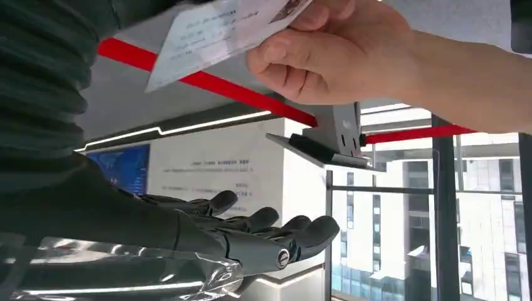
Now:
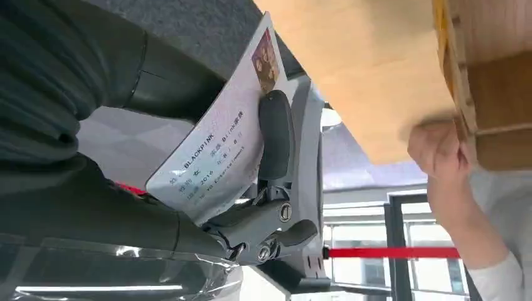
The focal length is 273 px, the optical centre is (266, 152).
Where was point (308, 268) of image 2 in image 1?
[343, 145]
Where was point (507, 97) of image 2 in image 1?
out of view
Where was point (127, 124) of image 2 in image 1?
[151, 32]
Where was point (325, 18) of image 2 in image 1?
out of view
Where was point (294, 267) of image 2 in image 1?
[326, 145]
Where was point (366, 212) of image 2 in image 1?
[410, 113]
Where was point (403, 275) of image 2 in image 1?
[447, 173]
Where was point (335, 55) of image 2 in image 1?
out of view
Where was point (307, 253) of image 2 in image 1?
[340, 132]
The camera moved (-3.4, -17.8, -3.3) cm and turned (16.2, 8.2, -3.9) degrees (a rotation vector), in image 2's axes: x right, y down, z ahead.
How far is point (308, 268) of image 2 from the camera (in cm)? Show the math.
Match in image 1: (343, 145)
Lens distortion: small
Without the rotation = (343, 145) rotated by (-16.2, -8.2, 3.9) degrees = (302, 227)
Disparity in y = 227 - 268 = -41 px
Pixels from centre = 227 - 152 = 75 px
Depth = (focal length * move down - pixels from centre * move ahead) / disparity = (273 * (-17.8) - 75 * (-3.3)) / (-41) = (-4859.4 - (-247.5)) / (-41) = -4611.9 / (-41) = 112.5 cm
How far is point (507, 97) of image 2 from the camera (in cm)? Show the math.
Match in image 1: out of view, so can't triangulate
Estimated depth ~ 16.9 cm
